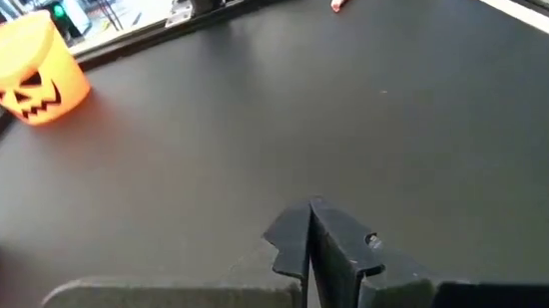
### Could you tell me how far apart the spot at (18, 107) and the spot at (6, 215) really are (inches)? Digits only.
8.0

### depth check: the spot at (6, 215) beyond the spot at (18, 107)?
no

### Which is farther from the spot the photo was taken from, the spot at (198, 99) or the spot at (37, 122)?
spot at (37, 122)

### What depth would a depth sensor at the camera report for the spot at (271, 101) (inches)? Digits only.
14.0

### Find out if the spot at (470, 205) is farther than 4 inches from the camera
yes

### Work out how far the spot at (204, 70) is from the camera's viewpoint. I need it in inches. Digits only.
18.3

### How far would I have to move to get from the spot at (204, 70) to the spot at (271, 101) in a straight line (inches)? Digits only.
6.2

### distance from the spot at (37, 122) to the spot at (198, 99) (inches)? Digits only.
11.1

